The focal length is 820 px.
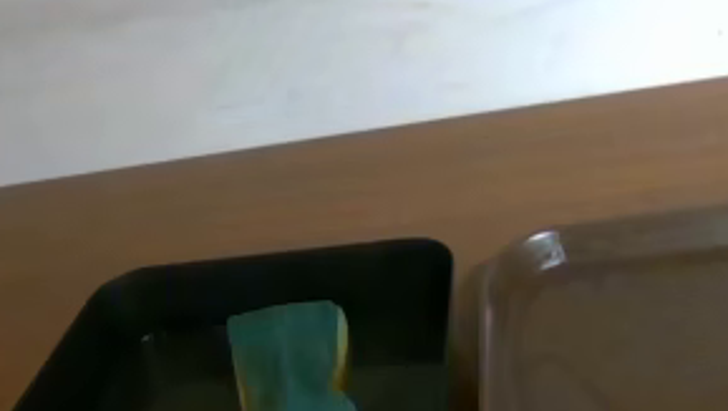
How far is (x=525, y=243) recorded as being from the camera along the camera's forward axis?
425 millimetres

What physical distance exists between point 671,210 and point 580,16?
0.21 metres

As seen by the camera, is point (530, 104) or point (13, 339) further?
point (530, 104)

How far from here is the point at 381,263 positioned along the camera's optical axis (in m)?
0.40

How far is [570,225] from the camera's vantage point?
430 mm

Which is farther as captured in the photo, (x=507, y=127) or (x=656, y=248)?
(x=507, y=127)

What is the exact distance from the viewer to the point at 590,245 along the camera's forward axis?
1.386 feet

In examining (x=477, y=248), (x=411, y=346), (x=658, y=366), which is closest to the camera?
(x=658, y=366)

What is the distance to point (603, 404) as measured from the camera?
332 millimetres

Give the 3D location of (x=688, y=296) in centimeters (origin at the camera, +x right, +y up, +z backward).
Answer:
(15.3, -4.3, -38.0)

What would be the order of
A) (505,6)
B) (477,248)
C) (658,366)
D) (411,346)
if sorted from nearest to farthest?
(658,366) < (411,346) < (477,248) < (505,6)

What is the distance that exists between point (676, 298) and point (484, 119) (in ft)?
0.85

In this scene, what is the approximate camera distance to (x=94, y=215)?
614 mm

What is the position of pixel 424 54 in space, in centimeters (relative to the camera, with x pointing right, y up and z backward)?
(4.5, 11.1, -60.9)

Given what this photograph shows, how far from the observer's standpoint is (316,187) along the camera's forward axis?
1.876 ft

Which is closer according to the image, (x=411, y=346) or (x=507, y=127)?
(x=411, y=346)

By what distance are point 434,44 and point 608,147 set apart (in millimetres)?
153

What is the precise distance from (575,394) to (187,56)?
41.6cm

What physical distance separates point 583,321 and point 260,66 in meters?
0.35

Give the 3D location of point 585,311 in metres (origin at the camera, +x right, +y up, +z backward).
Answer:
(0.106, -0.051, -0.387)

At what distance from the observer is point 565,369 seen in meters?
0.35

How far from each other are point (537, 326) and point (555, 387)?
0.04 m

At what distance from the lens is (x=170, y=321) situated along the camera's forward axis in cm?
43.3
